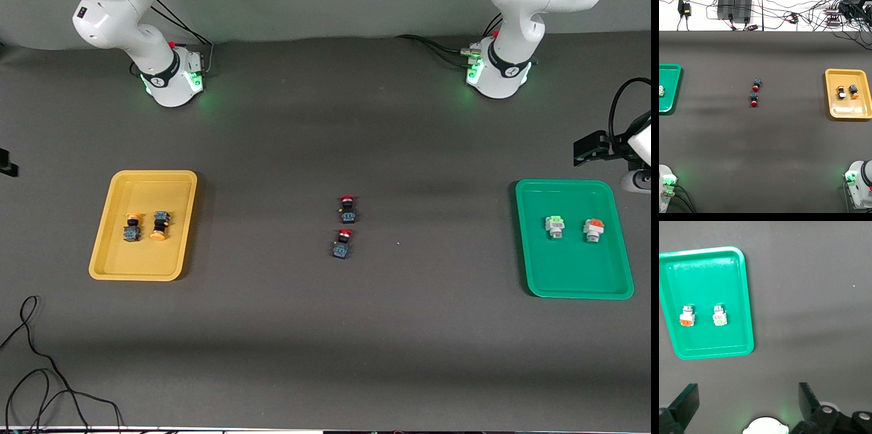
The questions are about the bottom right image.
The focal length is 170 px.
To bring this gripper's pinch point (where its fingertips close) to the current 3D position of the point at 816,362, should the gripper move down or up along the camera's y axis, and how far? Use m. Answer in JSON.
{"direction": "down", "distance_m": 0.059}

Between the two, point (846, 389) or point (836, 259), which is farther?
point (846, 389)

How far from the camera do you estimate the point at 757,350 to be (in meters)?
0.592

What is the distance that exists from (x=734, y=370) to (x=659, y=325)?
0.293 meters

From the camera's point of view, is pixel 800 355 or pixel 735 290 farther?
pixel 800 355

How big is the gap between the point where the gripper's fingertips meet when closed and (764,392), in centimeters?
51.3

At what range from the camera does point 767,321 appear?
0.562m

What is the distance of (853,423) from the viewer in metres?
0.098

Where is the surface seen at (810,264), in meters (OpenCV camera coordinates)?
(0.134, -0.186, 0.513)

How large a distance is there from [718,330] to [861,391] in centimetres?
57.5

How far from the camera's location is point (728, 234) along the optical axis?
0.481 metres

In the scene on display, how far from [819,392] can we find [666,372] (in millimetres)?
572

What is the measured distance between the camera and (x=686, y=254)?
0.473m

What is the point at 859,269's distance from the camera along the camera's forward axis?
522mm

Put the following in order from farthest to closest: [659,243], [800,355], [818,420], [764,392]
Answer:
[764,392] → [800,355] → [659,243] → [818,420]

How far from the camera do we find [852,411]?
68.4cm

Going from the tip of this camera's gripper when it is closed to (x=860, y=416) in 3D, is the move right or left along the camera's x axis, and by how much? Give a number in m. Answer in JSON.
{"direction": "right", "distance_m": 0.070}

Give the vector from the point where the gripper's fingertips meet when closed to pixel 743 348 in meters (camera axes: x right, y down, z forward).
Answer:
(-0.056, 0.006, 0.407)

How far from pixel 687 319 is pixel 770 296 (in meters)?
0.265

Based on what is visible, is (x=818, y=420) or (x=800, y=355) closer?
(x=818, y=420)

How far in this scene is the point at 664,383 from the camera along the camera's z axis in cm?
62.1

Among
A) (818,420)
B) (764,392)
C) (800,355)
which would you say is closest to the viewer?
(818,420)

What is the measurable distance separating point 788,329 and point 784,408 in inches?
12.95

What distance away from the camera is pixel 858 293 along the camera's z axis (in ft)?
1.782

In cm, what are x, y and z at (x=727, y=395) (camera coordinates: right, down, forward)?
(-14.4, 25.9, 64.4)

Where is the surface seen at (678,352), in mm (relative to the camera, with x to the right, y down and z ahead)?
(-287, 81, 554)

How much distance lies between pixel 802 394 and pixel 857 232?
1.744ft
